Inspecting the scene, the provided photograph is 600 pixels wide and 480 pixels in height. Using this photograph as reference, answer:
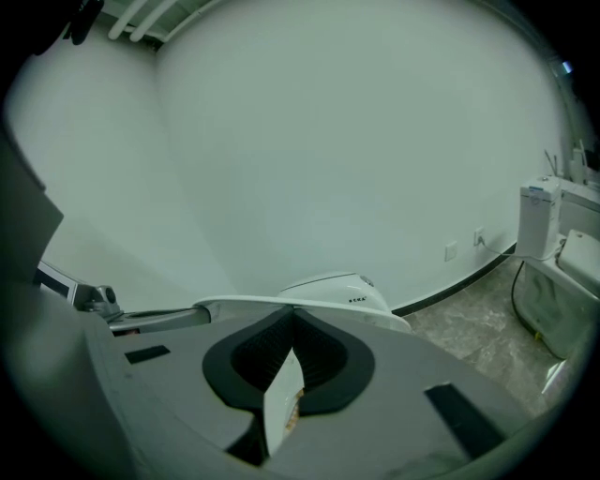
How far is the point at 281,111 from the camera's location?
42.7 centimetres

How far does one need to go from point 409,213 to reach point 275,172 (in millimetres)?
561

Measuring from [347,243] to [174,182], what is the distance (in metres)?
0.909

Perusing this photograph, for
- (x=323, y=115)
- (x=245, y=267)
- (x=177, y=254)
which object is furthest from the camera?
(x=245, y=267)

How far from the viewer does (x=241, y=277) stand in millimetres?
731

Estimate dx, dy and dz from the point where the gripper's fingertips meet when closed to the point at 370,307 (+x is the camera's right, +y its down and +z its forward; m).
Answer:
(0.183, 0.114, 0.197)

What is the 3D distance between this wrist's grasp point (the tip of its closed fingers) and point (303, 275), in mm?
566

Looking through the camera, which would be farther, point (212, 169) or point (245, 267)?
point (245, 267)

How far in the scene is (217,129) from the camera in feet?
1.579

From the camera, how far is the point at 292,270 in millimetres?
660

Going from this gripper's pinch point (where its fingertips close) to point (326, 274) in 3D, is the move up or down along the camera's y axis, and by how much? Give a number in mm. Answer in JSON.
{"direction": "down", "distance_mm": 49}

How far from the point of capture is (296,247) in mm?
616

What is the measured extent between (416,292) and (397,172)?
1.965 feet

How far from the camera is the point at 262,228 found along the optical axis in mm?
612

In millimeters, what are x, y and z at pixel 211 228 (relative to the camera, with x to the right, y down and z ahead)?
(-455, -56, 662)

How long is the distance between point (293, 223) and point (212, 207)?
0.416 metres

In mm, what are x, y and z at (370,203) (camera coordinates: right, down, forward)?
(276, -135, 499)

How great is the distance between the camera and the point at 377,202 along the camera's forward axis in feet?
1.610

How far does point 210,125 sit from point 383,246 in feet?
3.098

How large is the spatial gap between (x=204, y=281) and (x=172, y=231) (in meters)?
0.289

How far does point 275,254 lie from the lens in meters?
0.646

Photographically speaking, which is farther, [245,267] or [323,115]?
[245,267]

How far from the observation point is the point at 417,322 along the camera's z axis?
0.552 m

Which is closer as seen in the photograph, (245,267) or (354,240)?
(354,240)

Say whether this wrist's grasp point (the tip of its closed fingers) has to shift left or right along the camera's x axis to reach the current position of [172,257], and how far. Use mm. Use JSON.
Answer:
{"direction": "left", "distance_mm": 543}

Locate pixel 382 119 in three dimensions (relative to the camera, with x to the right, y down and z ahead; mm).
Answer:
(303, -436, 376)

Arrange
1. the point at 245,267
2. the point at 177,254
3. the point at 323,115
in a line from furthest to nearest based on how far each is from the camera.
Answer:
the point at 245,267, the point at 177,254, the point at 323,115
